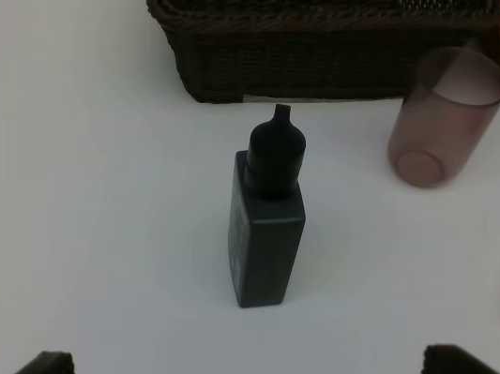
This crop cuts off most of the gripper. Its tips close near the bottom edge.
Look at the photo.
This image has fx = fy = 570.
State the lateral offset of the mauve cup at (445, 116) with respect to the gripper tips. My estimate is 15.7 cm to the right.
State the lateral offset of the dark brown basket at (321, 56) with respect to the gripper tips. My estimate is 7.7 cm to the right.
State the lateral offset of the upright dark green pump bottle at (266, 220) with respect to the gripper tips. My estimate is 1.8 cm to the right.
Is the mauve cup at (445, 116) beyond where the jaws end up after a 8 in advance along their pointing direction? Yes.
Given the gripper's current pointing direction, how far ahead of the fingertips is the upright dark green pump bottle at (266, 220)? Around 20.2 cm forward.
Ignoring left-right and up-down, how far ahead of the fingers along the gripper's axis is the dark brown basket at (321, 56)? Roughly 41.3 cm ahead of the tips.
